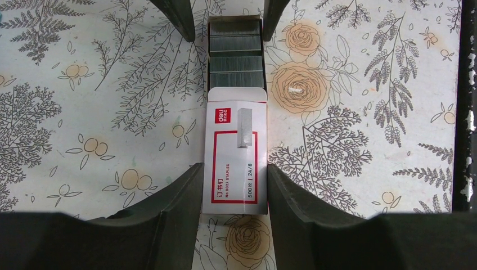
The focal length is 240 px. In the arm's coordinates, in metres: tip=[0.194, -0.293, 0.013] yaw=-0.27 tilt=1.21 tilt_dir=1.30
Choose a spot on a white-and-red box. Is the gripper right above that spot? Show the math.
White-and-red box: at (235, 154)
Spot straight below the gripper: (236, 167)
Offset right in the picture ≈ 0.000 m
Offset up in the picture ≈ 0.006 m
Picture right, in the arm's axes = (cos(yaw), sin(yaw)) = (cos(-0.27), sin(-0.27)) = (0.964, -0.267)
Picture up, in the arm's axes = (-sin(yaw), cos(yaw)) = (0.267, 0.964)
Move = offset right × picture right + offset up × picture up = 0.000 × (0.964, -0.267) + 0.006 × (0.267, 0.964) = (0.002, 0.006) m
New position = tip + move = (0.194, -0.293) + (0.002, 0.006) = (0.196, -0.287) m
Distance to move = √(0.002² + 0.006²) = 0.006 m
Lined up (within 0.02 m)? 0.006 < 0.02, so yes
